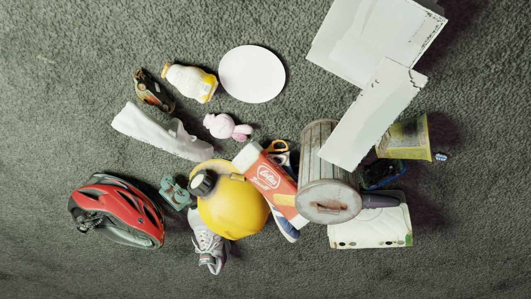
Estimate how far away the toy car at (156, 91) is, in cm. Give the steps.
Edges: (133, 75), (171, 112)
Physical span parallel to the image plane ≈ 11.4 cm
Span in pixels = √((171 - 133)² + (112 - 75)²) = 53 px
Focal length ≈ 380 px
Depth = focal length × physical span / span in pixels = 380 × 11.4 / 53 = 81.7 cm
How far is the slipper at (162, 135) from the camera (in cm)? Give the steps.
Edges: (117, 114), (213, 153)
Physical span parallel to the image plane ≈ 22.6 cm
Span in pixels = √((213 - 117)² + (153 - 114)²) = 104 px
Depth = focal length × physical span / span in pixels = 380 × 22.6 / 104 = 82.6 cm
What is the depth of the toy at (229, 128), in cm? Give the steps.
Edges: (204, 117), (246, 138)
Physical span parallel to the image plane ≈ 10.6 cm
Span in pixels = √((246 - 204)² + (138 - 117)²) = 47 px
Depth = focal length × physical span / span in pixels = 380 × 10.6 / 47 = 85.7 cm
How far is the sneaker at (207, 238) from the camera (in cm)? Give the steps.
Edges: (187, 212), (228, 255)
Physical span parallel to the image plane ≈ 17.4 cm
Span in pixels = √((228 - 187)² + (255 - 212)²) = 59 px
Depth = focal length × physical span / span in pixels = 380 × 17.4 / 59 = 112.1 cm
